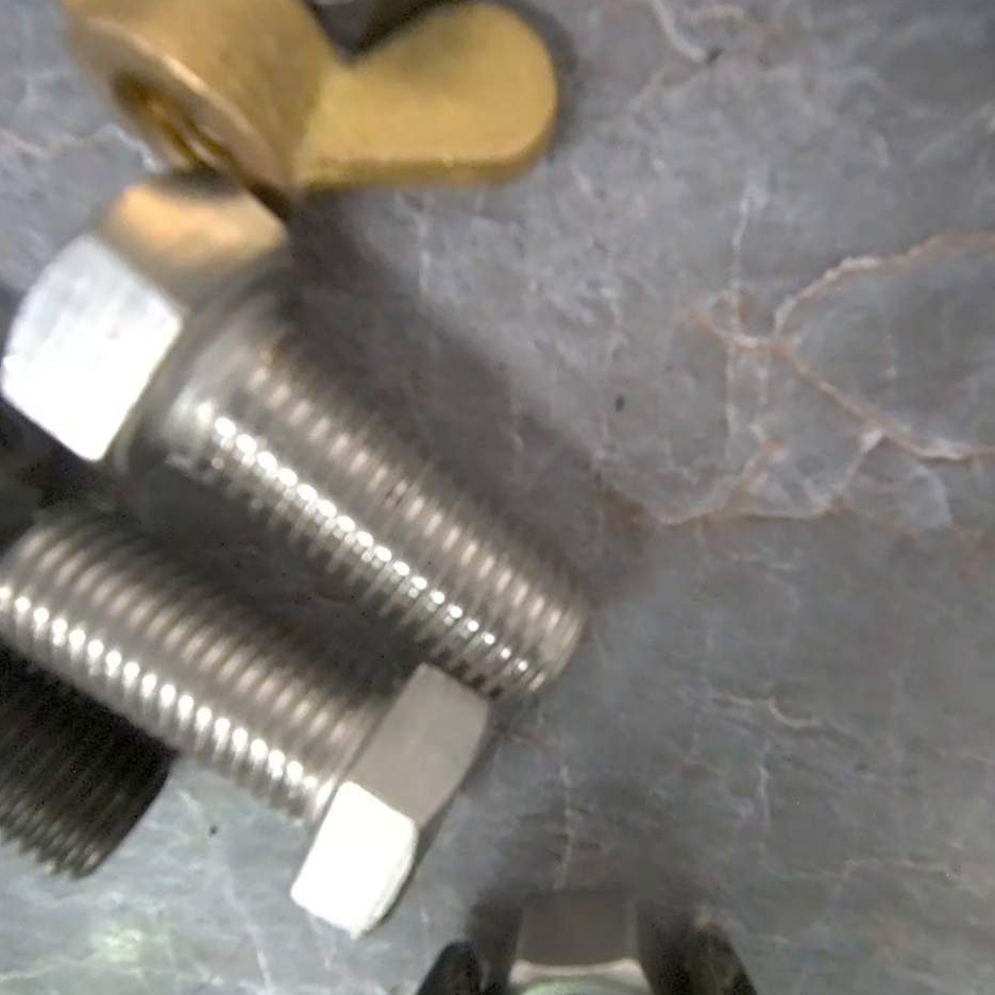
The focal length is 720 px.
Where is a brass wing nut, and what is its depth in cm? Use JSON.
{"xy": [203, 45], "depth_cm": 5.2}
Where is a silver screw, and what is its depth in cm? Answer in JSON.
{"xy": [358, 757], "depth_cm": 6.5}
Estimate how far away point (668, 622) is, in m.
0.081
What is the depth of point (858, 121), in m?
0.065
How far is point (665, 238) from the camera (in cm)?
6.9
